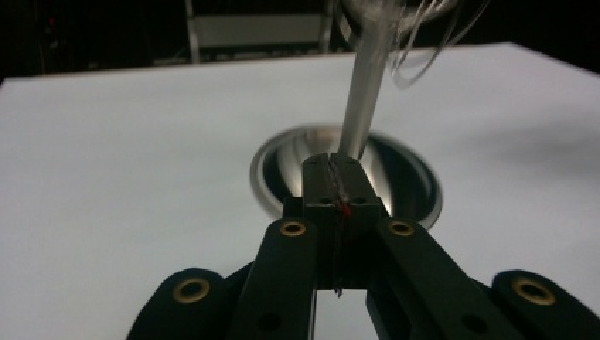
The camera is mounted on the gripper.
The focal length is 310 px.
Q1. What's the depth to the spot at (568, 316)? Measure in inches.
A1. It's 2.0 in away.

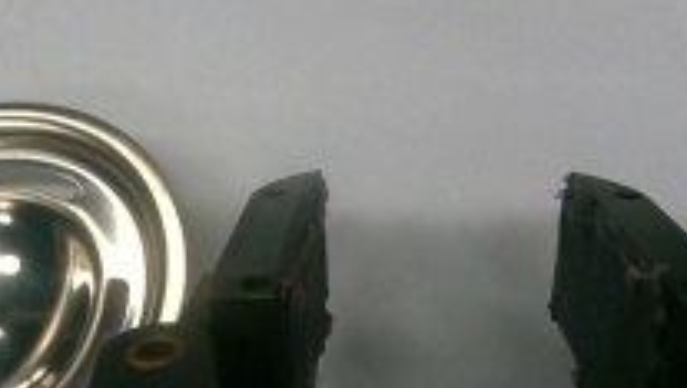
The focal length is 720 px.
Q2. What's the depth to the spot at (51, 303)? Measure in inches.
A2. It's 4.9 in away.

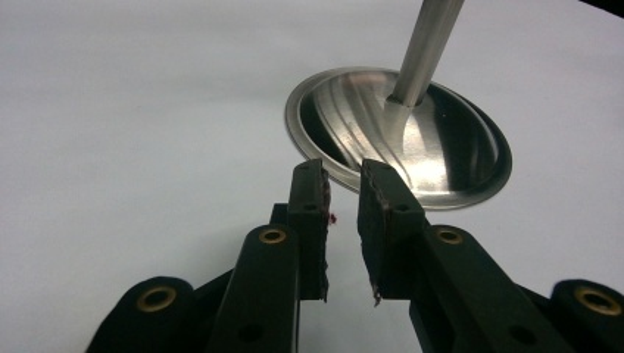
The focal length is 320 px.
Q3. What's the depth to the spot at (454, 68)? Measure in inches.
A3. It's 11.4 in away.

